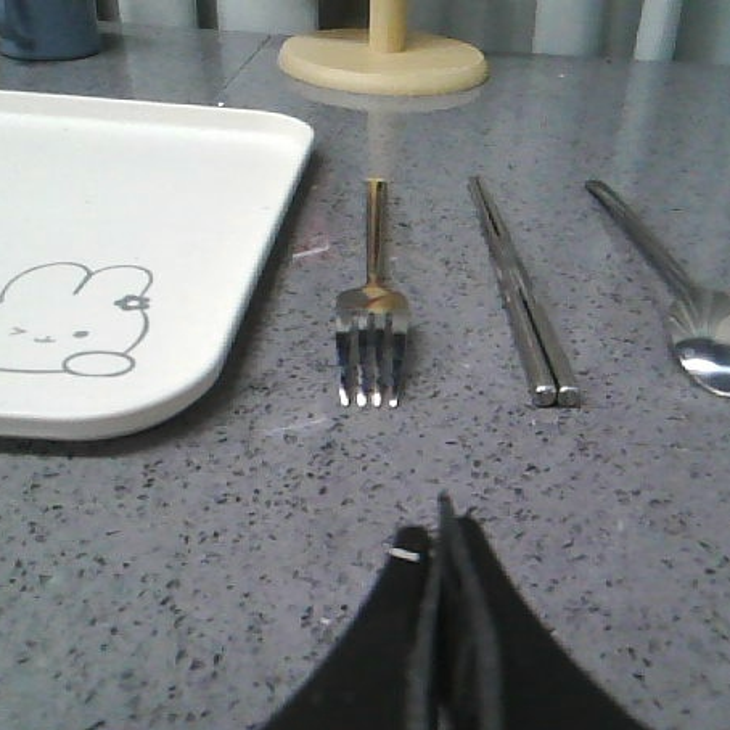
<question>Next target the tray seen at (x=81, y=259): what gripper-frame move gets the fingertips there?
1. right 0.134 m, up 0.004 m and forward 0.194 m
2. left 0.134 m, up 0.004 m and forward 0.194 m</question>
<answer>2.</answer>
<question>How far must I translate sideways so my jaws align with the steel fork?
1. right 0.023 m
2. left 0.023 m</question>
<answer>2.</answer>
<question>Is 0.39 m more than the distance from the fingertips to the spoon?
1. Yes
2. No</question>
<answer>1.</answer>
